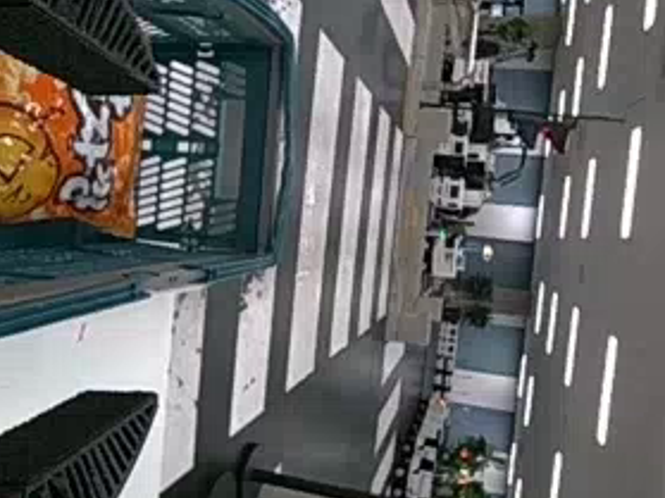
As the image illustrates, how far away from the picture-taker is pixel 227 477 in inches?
96.83

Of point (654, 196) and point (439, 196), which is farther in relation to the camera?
point (439, 196)

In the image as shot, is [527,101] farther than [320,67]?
Yes

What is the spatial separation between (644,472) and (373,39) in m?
4.42

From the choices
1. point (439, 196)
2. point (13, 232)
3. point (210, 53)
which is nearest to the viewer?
point (13, 232)

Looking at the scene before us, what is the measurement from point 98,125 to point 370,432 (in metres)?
6.41

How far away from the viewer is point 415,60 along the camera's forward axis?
6249 millimetres

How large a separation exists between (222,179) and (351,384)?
4776 mm

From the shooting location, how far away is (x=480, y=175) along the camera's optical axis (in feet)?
31.16

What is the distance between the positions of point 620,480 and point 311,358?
3652 mm

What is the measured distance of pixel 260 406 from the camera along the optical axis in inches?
112.63

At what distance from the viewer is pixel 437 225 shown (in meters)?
9.54

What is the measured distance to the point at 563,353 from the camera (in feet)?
28.31

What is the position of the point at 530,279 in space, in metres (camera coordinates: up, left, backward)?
(-0.820, -5.272, -13.537)

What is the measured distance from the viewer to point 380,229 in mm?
5385

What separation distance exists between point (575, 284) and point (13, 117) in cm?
918.2

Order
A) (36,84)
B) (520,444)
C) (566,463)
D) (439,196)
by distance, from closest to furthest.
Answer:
1. (36,84)
2. (566,463)
3. (439,196)
4. (520,444)

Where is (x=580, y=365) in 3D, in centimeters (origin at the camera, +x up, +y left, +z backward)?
(-170.0, -361.2, -736.9)

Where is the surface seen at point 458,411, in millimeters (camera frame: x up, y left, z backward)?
(-4438, -3475, -14053)

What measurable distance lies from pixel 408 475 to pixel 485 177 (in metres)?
5.53

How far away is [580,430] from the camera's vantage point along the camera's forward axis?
691.2 cm

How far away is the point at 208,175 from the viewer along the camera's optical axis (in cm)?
46.7

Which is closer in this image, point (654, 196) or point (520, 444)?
point (654, 196)
